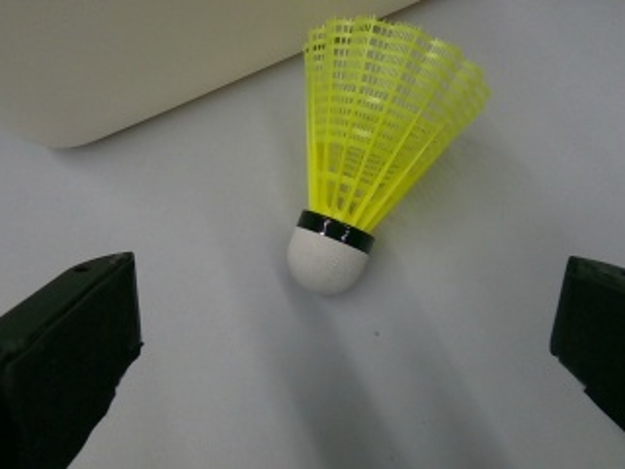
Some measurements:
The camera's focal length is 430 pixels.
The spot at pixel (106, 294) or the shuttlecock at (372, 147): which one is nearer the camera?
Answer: The spot at pixel (106, 294)
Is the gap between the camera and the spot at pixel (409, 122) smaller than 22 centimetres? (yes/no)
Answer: Yes
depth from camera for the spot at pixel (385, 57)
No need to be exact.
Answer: 12 centimetres
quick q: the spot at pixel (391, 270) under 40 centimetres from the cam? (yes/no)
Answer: Yes
